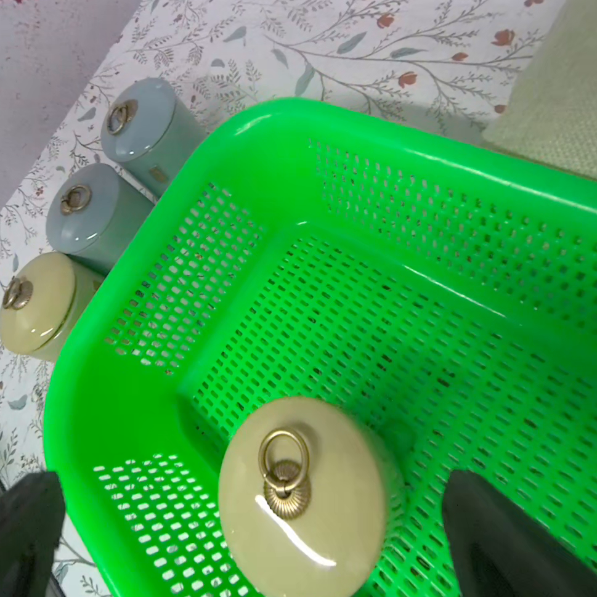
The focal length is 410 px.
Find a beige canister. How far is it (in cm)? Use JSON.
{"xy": [312, 490], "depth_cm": 18.0}
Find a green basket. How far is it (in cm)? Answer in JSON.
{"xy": [567, 336], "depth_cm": 23.8}
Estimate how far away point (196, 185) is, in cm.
29.1
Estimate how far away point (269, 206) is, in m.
0.34
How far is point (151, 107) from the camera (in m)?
0.35
